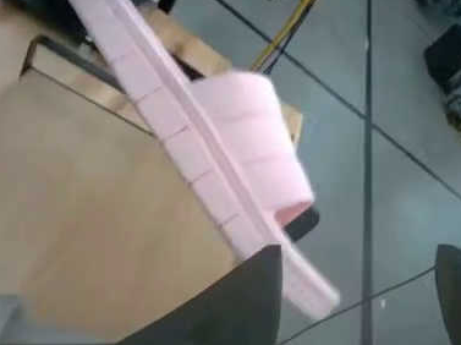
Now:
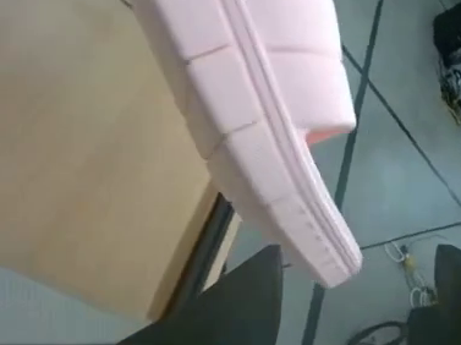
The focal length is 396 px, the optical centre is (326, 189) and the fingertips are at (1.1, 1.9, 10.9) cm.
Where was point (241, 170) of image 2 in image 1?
[233, 247]
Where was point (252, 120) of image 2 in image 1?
[235, 213]
